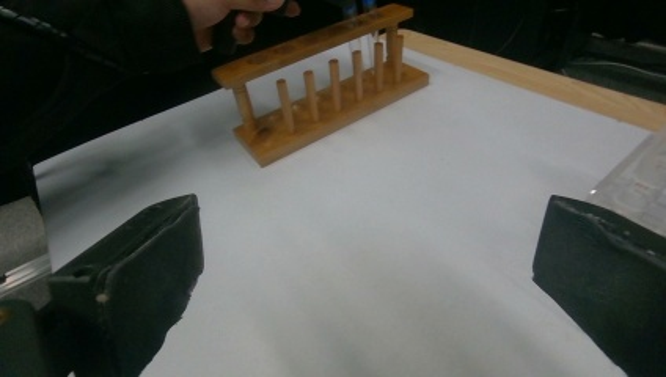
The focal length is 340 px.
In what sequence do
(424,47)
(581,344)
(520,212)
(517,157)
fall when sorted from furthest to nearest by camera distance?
1. (424,47)
2. (517,157)
3. (520,212)
4. (581,344)

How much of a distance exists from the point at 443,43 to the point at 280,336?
20.94 inches

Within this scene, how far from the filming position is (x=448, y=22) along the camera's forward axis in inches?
57.39

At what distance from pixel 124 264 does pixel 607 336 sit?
0.096 m

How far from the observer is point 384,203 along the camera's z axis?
0.296 m

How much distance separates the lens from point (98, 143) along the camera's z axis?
0.417m

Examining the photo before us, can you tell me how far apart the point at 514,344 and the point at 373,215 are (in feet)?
0.437

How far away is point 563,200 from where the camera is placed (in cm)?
8.0

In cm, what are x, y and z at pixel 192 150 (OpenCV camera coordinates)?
(-15.8, -4.3, 38.5)

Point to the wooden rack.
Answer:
(321, 87)

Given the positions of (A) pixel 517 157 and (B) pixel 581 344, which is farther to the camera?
(A) pixel 517 157

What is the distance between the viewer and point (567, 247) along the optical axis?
7.8 cm

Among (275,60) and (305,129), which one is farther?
(305,129)

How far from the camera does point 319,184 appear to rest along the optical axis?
32.2 cm

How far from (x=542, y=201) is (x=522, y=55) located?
4.601 ft

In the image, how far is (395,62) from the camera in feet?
1.330

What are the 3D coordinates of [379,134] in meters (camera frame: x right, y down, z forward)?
(0.051, -0.058, 0.369)

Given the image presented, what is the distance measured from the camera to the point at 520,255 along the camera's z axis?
24.6 centimetres
